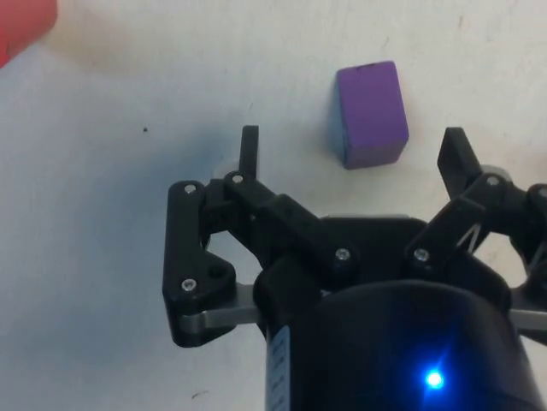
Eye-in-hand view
From the image, estimate how long the block really is. 5.5 cm.
How much is the width of the block? 3.0 cm.
